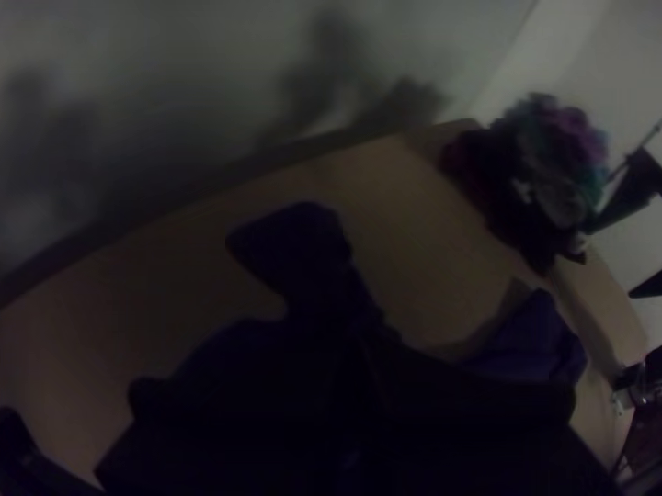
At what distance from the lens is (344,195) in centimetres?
44.3

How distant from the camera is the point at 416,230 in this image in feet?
1.45

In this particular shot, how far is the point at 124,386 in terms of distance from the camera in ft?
0.81

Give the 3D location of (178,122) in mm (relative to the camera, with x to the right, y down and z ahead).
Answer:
(-222, -181, 397)

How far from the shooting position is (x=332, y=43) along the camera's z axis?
44.2 cm

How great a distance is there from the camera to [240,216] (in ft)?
1.26

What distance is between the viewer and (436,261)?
0.42m

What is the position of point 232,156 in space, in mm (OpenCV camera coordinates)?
(-176, -161, 527)

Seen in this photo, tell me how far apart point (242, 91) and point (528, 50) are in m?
1.04

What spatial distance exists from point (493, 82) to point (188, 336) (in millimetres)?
1138

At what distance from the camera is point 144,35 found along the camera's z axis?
10.06 inches

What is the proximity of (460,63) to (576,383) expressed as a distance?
0.79 metres

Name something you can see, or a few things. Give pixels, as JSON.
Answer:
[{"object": "raised cloth", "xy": [299, 248]}]

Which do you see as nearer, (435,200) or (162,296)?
(162,296)

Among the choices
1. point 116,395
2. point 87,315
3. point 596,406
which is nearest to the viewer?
point 116,395

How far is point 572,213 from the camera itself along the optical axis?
0.40 meters

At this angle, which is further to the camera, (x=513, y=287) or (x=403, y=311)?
(x=513, y=287)

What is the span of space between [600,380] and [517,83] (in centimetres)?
115.1
